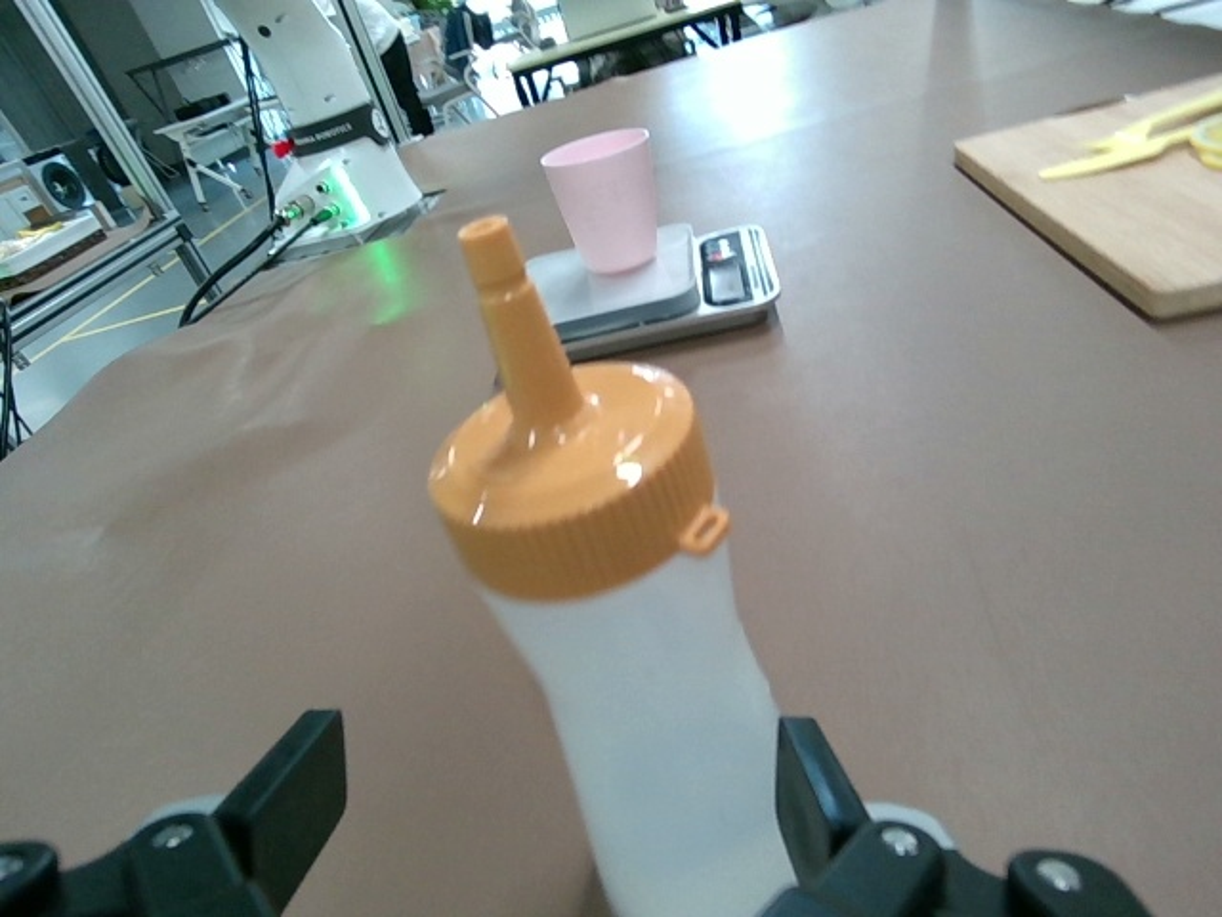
If the photo is trimmed a little at a time from the top, which of the cup or the bottle at (569, 488) gets cut off first?
=> The cup
If the bottle at (569, 488) gets picked up only if it is not farther from the camera than the cup, does the bottle at (569, 488) get picked up?
=> Yes
To focus on the bottle at (569, 488) instead of the cup, should a photographer set the lens nearer or farther?
=> Nearer
